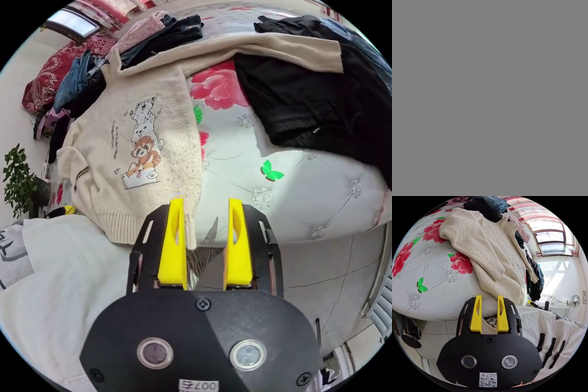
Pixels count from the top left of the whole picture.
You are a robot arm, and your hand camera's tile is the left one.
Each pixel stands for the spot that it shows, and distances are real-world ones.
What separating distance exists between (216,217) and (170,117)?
9.12 inches

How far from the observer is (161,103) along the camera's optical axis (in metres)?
0.274

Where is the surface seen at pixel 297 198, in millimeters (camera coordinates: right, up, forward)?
(166, -2, 175)

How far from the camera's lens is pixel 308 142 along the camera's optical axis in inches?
6.76

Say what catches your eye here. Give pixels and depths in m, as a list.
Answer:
- bed (300, 188): 0.174 m
- beige long sleeve (132, 160): 0.277 m

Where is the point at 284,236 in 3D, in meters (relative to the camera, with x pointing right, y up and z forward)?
(0.150, -0.066, 0.182)

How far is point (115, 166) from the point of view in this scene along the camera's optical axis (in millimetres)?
294

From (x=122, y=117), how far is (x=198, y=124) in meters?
0.256

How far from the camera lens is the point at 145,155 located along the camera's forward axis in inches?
10.46

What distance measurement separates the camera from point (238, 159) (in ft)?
0.700

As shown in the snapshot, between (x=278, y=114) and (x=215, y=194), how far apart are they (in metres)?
0.184

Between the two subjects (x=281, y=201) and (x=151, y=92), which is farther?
(x=151, y=92)

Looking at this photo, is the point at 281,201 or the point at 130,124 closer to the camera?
the point at 281,201

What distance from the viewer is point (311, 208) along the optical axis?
0.541ft

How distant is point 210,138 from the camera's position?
23.6 cm

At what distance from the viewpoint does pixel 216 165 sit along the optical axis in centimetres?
22.6

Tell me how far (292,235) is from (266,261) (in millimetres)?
172
